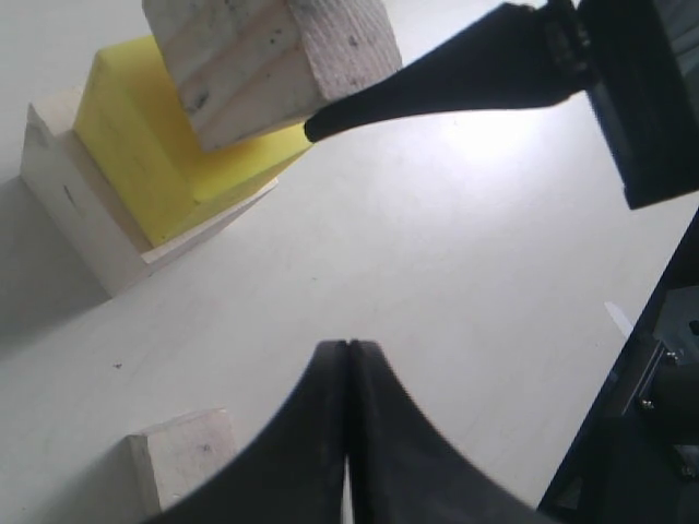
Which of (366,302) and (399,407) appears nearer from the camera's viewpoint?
(399,407)

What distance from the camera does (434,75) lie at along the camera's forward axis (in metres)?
0.135

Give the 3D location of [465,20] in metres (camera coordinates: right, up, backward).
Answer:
(0.118, 0.217, -0.540)

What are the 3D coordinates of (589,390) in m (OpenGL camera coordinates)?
(0.214, -0.135, -0.481)

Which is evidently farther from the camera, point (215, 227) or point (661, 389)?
point (661, 389)

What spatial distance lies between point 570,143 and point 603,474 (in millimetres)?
326

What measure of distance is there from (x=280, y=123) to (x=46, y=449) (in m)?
0.209

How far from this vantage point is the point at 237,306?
0.326 meters

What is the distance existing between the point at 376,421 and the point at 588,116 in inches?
24.40

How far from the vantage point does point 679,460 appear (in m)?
0.490

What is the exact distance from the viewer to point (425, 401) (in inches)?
15.01

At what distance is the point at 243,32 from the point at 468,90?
5.9cm

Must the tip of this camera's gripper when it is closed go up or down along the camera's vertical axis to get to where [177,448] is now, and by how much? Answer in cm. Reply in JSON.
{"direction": "down", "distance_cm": 6.5}

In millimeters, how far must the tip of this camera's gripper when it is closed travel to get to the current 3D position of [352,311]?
250

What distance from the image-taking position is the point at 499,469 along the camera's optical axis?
0.400 metres

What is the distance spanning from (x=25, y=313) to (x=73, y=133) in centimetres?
10.1

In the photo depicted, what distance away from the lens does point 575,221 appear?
0.544m

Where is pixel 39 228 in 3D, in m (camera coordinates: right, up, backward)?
(-0.159, 0.004, -0.280)

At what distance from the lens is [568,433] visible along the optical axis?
45.0 cm

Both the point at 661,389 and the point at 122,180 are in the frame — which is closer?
the point at 122,180

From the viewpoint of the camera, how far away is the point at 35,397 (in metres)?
0.259

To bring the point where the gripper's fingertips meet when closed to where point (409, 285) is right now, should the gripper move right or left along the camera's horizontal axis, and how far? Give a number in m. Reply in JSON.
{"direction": "right", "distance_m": 0.045}

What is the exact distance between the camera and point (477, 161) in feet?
1.604

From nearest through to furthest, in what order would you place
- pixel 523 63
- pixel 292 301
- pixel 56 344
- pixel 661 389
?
pixel 523 63 < pixel 56 344 < pixel 292 301 < pixel 661 389

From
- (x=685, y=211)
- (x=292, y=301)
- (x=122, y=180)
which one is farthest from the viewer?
(x=685, y=211)

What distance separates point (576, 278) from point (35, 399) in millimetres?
450

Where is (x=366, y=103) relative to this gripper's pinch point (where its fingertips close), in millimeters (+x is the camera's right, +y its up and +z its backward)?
(3, 68, -24)
